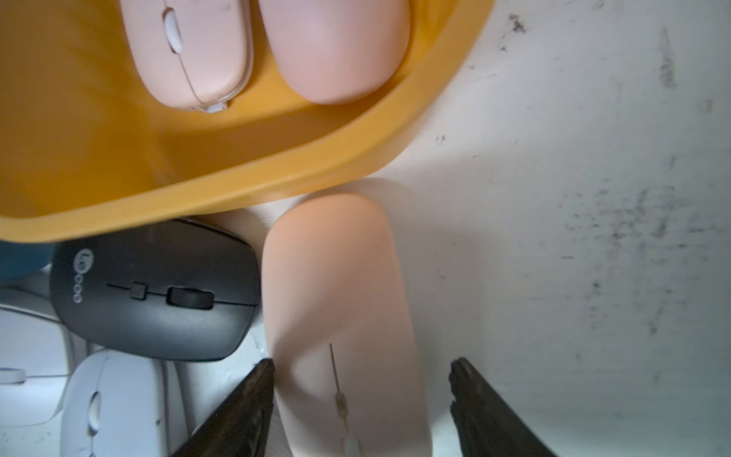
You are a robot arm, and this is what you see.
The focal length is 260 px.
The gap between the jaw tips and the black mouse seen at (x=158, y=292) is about 8.6 centimetres.
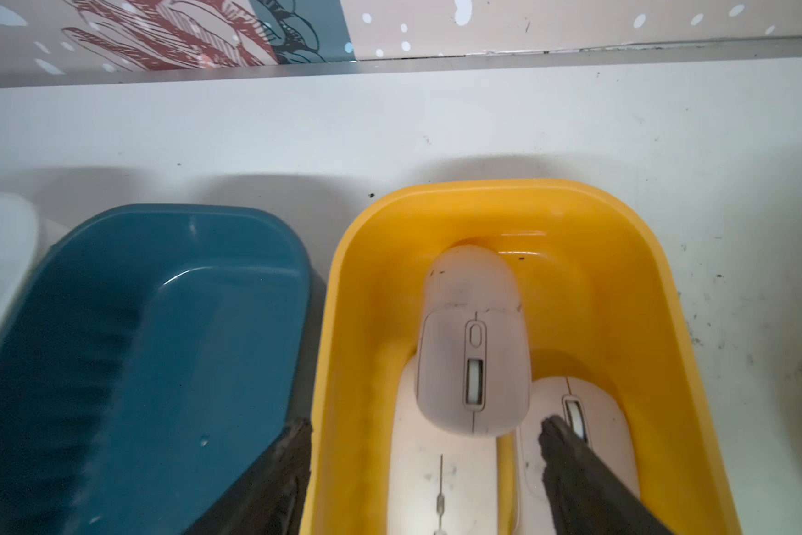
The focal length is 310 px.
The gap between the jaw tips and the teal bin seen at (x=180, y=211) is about 18.4 centimetres.
